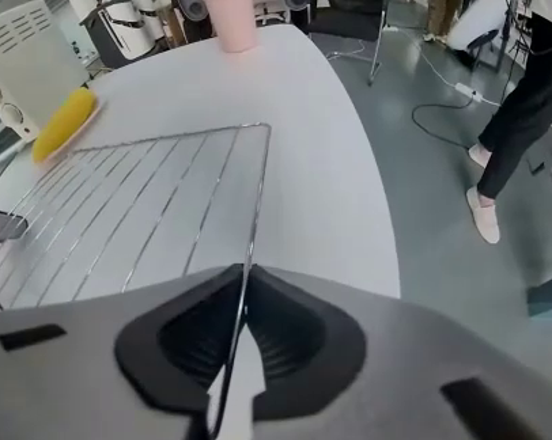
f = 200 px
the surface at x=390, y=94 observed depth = 120.7 cm
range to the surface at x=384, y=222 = 13.5 cm
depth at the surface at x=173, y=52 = 31.7 cm
